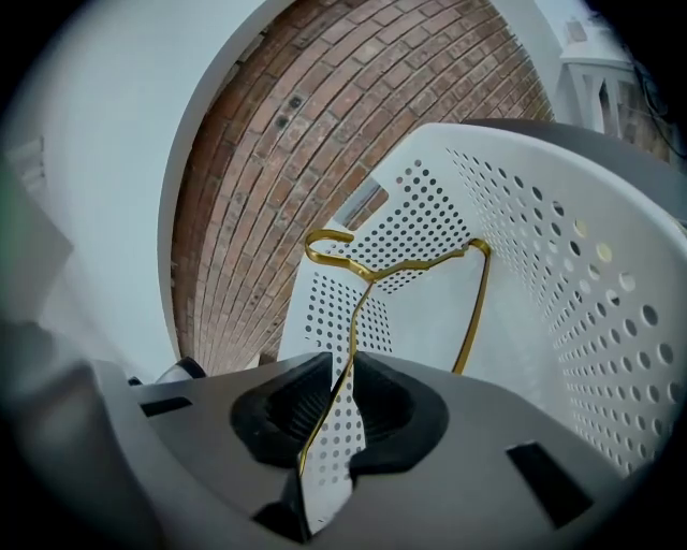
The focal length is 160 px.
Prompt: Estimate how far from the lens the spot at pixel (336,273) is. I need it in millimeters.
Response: Depth: 287 mm.

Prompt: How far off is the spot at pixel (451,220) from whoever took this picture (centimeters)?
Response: Around 21.0 cm.

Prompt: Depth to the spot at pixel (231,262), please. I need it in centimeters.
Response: Somewhere near 65.2 cm.

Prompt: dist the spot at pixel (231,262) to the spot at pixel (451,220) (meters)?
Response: Straight line: 0.796 m.

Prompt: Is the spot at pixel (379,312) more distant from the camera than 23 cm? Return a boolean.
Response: true

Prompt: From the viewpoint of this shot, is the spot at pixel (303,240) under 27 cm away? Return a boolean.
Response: false

